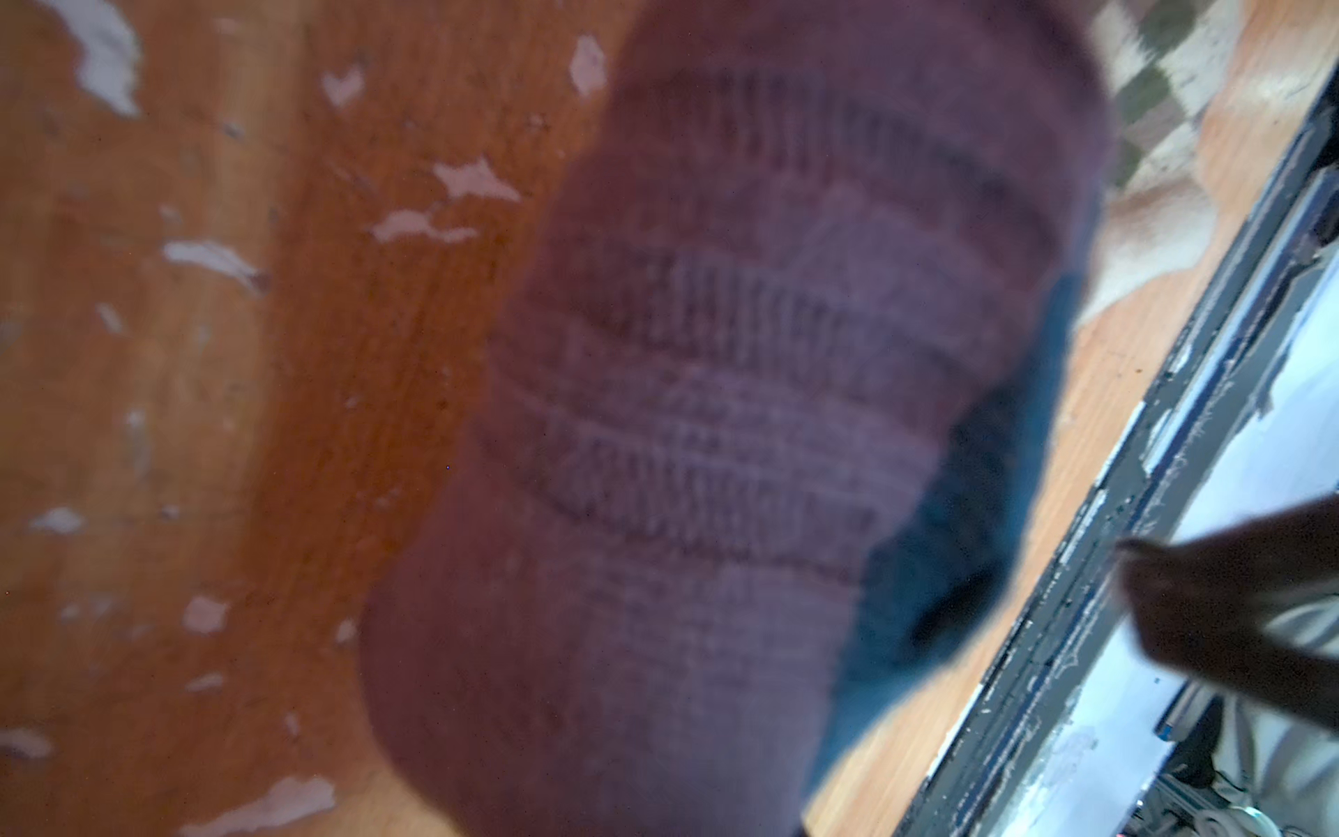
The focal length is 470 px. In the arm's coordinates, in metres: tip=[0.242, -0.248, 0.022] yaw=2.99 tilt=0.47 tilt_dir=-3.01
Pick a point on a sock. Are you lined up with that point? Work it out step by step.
Sock: pixel (644, 675)
Going straight down, the gripper lands at: (654, 634)
Offset right in the picture ~ -0.018 m
Offset up in the picture ~ 0.039 m (as if seen from straight overhead; perspective puts the point's pixel below the landing spot)
Picture right, in the arm's axes = (cos(yaw), sin(yaw)) = (cos(2.99), sin(2.99)) = (-0.989, 0.151)
Picture up, in the arm's axes = (-sin(yaw), cos(yaw)) = (-0.151, -0.989)
Move = offset right * picture right + offset up * picture up = -0.018 * (-0.989, 0.151) + 0.039 * (-0.151, -0.989) = (0.012, -0.041) m
New position = tip + move = (0.242, -0.248) + (0.012, -0.041) = (0.254, -0.289) m
Length of the move = sqrt(0.012**2 + (-0.041)**2) = 0.043 m
Lined up (within 0.02 m)? 0.043 >= 0.02, so no
